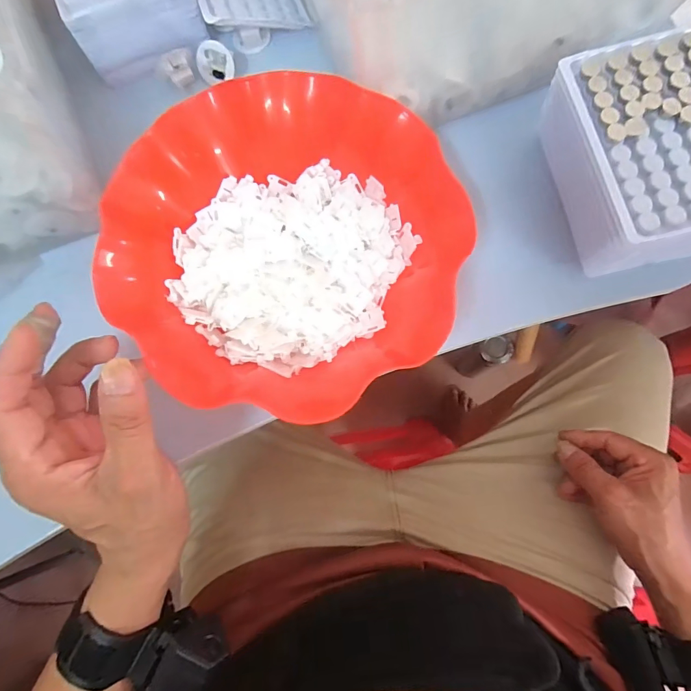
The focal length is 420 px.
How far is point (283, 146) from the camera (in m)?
0.261
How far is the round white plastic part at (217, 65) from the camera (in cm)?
35.3
